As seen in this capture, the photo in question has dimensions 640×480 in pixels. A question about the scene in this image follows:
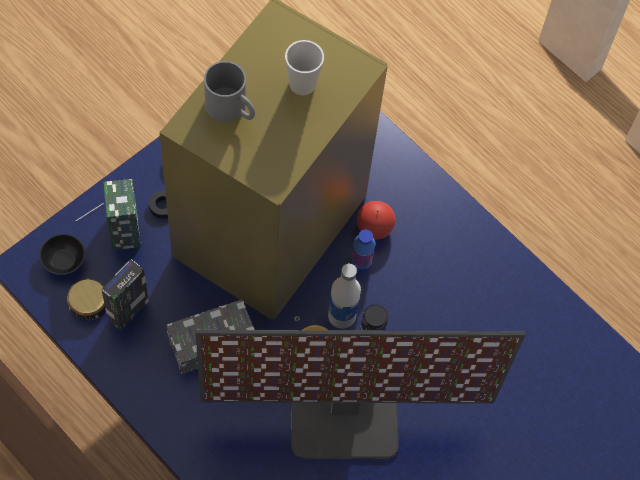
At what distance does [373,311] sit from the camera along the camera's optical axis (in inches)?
116.91

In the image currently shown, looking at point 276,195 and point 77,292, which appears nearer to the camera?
point 276,195

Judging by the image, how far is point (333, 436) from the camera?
297.9 centimetres

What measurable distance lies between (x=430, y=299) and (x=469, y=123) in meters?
1.174

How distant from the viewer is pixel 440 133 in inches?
164.38

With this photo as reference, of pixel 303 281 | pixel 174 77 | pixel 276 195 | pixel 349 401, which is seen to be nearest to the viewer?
pixel 276 195

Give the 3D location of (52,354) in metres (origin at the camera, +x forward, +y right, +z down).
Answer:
(3.825, -0.704, 0.301)

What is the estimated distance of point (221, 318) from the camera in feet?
9.908

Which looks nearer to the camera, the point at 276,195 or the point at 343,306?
the point at 276,195

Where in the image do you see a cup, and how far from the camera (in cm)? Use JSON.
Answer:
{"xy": [303, 66], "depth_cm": 271.7}

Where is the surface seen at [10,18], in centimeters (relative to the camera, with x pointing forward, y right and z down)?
(427.5, -91.0, -65.1)

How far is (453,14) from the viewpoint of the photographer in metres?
4.357

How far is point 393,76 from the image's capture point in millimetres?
4252

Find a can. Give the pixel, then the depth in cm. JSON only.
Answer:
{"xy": [86, 299], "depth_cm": 305.7}

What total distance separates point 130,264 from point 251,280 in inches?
9.78

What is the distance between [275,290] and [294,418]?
0.884ft

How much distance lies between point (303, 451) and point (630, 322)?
1.334m

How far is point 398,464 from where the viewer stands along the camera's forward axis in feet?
9.744

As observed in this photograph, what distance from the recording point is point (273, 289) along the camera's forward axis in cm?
295.0
